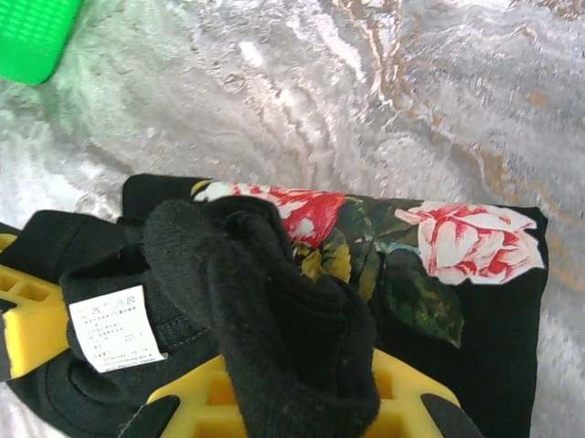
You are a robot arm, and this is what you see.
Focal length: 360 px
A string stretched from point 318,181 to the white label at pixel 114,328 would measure 14.8 centimeters.
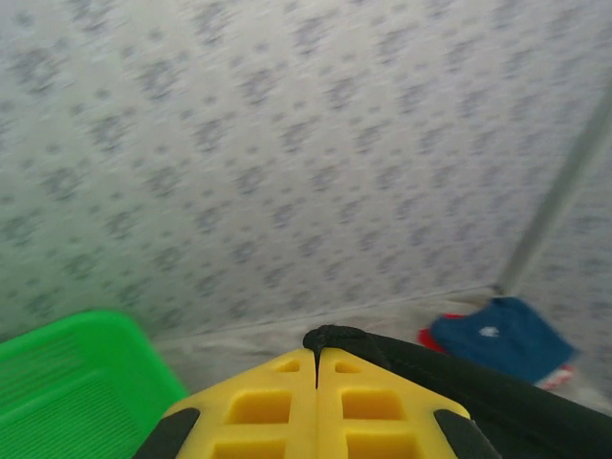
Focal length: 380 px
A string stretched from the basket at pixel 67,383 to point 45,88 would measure 40.5 centimeters.
